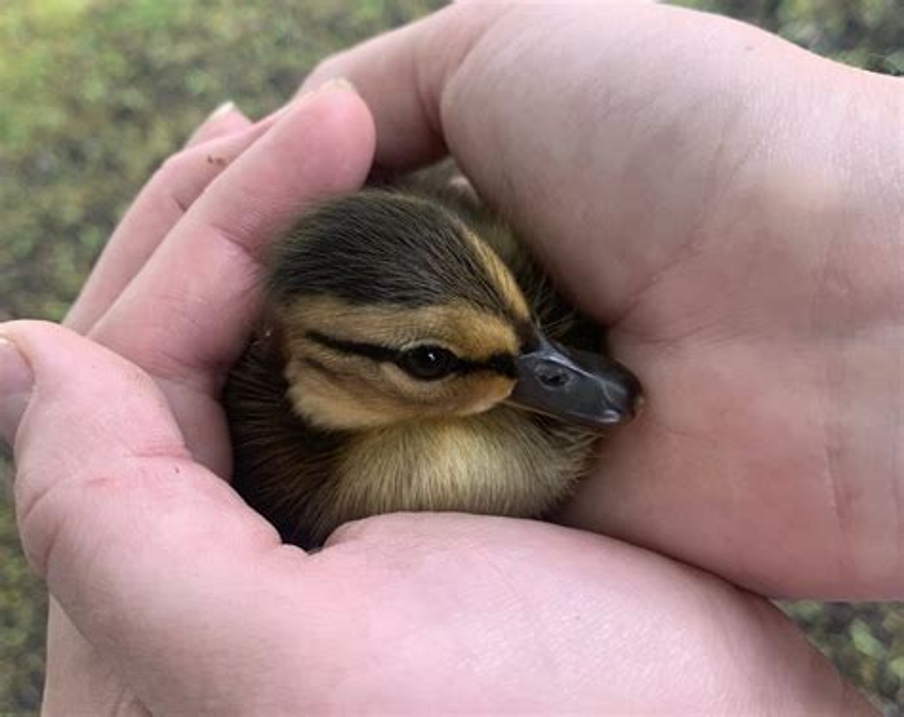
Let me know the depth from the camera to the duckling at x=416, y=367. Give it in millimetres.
200 millimetres
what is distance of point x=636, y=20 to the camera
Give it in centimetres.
21.8 centimetres
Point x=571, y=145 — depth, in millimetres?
215 millimetres
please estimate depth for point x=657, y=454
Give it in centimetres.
21.2 centimetres
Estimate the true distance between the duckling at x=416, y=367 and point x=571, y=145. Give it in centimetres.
3.8 centimetres
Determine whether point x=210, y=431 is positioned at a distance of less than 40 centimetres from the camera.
Yep
